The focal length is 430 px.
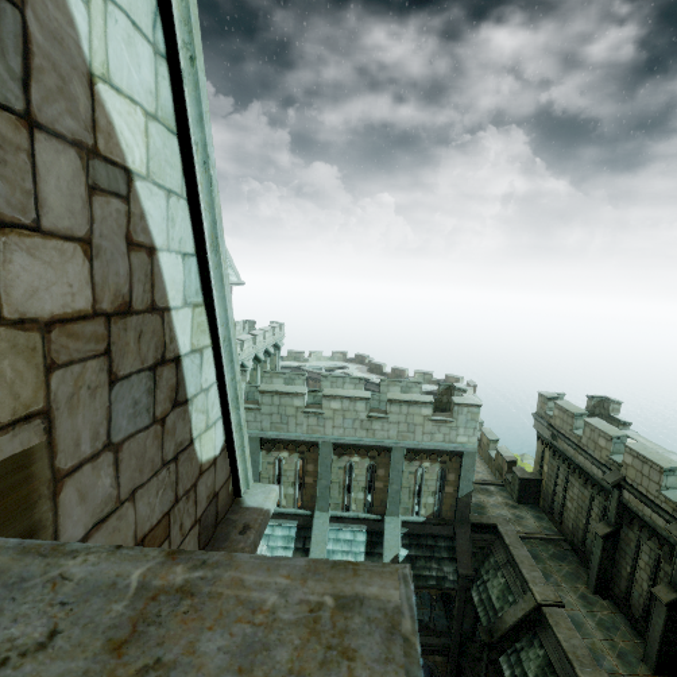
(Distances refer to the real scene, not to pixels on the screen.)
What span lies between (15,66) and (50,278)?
67 cm

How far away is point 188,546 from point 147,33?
316cm

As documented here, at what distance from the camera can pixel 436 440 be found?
18.6m

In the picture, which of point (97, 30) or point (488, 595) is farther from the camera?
point (488, 595)

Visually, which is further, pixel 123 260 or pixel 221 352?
pixel 221 352

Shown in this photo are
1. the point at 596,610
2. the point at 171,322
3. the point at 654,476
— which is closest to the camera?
the point at 171,322

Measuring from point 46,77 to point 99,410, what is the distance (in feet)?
4.26

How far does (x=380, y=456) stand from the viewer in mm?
19004

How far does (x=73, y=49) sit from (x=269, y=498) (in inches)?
150

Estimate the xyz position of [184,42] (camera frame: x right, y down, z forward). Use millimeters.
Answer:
(-833, -1605, 2536)

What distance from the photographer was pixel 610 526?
1510 centimetres

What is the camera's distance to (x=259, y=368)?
112ft

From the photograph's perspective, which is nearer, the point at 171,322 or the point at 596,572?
the point at 171,322

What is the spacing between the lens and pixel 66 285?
1775 mm

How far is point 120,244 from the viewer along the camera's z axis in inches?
84.3

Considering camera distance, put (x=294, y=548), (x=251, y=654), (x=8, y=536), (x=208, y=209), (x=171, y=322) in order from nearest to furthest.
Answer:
(x=251, y=654)
(x=8, y=536)
(x=171, y=322)
(x=208, y=209)
(x=294, y=548)

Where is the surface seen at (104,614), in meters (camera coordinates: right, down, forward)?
(-0.37, 0.44, 0.68)

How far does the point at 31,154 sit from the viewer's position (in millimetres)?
1582

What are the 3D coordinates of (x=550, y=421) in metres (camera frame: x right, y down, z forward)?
(10.88, 4.30, 21.13)

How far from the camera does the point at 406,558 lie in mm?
18562

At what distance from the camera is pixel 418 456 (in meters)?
18.9

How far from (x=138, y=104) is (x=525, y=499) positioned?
24729mm

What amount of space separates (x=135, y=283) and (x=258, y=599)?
194 centimetres
